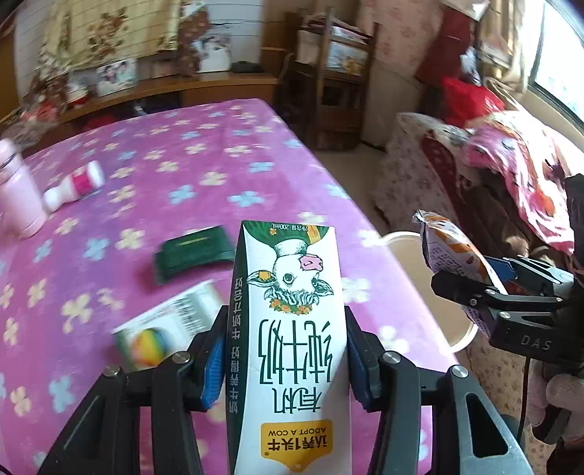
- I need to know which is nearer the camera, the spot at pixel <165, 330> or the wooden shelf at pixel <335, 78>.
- The spot at pixel <165, 330>
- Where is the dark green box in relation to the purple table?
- On top of it
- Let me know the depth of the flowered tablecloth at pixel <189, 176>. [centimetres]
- 34.9 cm
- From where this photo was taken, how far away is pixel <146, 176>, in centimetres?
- 33.9 cm
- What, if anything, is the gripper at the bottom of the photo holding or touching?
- It is holding a tall carton with a cow's face drawn on it.
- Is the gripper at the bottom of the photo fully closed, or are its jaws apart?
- Jaws apart
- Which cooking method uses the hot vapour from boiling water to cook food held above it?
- Steaming
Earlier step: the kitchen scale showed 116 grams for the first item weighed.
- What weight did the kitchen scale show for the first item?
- 116 grams
